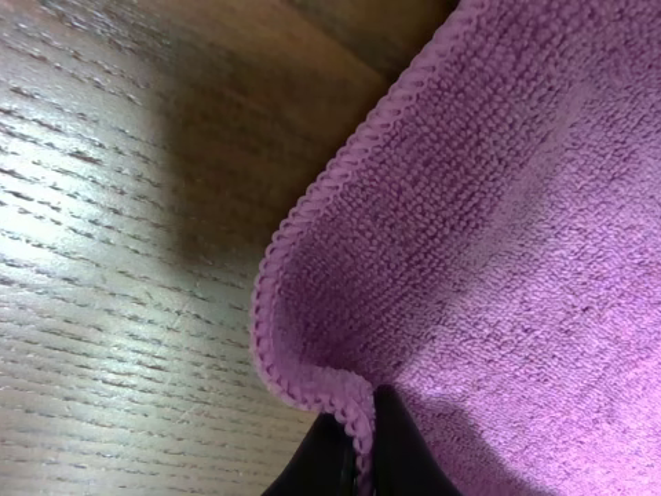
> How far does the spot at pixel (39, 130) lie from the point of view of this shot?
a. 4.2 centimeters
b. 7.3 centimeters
b
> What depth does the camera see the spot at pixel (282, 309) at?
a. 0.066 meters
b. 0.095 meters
b
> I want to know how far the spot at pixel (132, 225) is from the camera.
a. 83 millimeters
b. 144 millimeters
a
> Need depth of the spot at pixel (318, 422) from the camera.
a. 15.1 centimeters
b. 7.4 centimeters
b
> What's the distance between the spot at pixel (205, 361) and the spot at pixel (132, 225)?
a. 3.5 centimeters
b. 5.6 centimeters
a
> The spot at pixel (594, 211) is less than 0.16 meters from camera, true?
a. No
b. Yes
b
